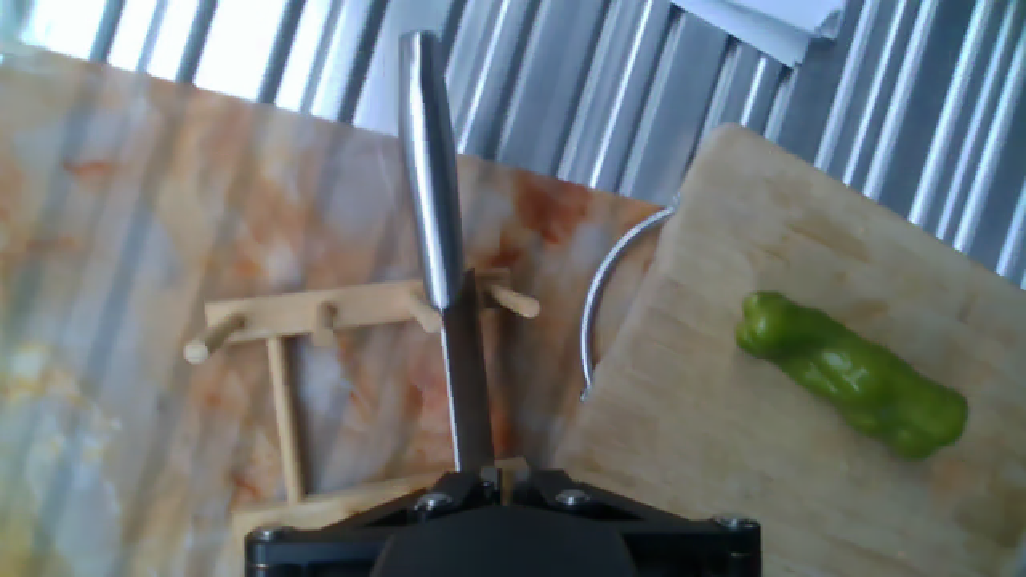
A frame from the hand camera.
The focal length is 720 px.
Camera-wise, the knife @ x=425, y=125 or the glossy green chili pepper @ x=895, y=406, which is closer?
The knife.
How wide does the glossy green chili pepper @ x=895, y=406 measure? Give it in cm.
4.0 cm.
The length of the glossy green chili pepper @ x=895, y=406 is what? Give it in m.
0.141 m.
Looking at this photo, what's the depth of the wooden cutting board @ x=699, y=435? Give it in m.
0.428 m.
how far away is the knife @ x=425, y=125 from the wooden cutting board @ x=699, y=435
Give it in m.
0.248 m.
